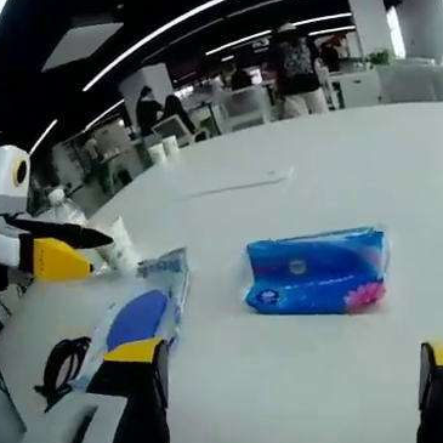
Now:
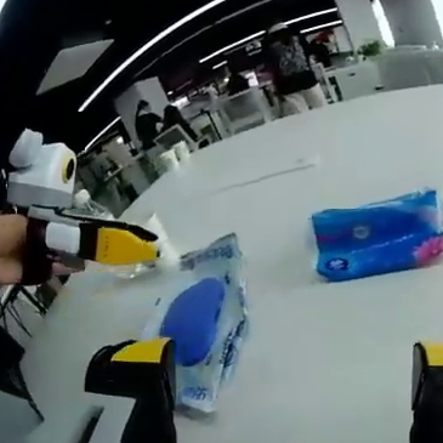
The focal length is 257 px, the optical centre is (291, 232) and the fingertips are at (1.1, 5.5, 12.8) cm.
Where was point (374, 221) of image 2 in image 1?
[312, 257]
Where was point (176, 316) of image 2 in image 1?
[122, 323]
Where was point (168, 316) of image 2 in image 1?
[115, 322]
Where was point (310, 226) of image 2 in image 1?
[245, 256]
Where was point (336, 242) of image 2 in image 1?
[273, 273]
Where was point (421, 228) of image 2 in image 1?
[363, 270]
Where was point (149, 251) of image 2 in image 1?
[84, 266]
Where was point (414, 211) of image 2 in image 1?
[358, 251]
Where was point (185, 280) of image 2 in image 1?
[137, 288]
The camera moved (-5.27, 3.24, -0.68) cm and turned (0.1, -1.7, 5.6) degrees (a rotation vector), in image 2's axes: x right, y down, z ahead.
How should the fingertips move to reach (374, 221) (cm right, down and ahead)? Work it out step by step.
Match in image 1: (312, 257)
Lens distortion: small
Corrected for the turn = (312, 257) rotated by (-0.1, 1.7, -5.6) degrees = (322, 255)
Shift in x = 322 - 374 = -52 px
Pixels from centre = 322 - 291 = 31 px
Depth = (focal length * move right - pixels from centre * move ahead) / shift = (257 * (-5.27) - 31 * (-0.68)) / (-52) = (-1354.39 - (-21.08)) / (-52) = -1333.31 / (-52) = 25.6 cm
Right of the camera ~ 8.6 cm
Down from the camera ~ -1.2 cm
From the fingertips = (right, down, depth) - fingertips = (8.6, -1.2, 25.6) - (1.1, 5.5, 12.8) = (7.5, -6.7, 12.8) cm
Between the fingers? no
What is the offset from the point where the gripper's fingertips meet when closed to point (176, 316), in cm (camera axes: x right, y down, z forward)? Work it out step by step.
Match in image 1: (122, 323)
Lens distortion: too large to triangulate
Depth by eye ~ 25.4 cm
Right of the camera ~ -12.7 cm
Down from the camera ~ 9.3 cm
From the fingertips = (right, down, depth) - fingertips = (-12.7, 9.3, 25.4) - (1.1, 5.5, 12.8) = (-13.8, 3.8, 12.6) cm
Between the fingers? no
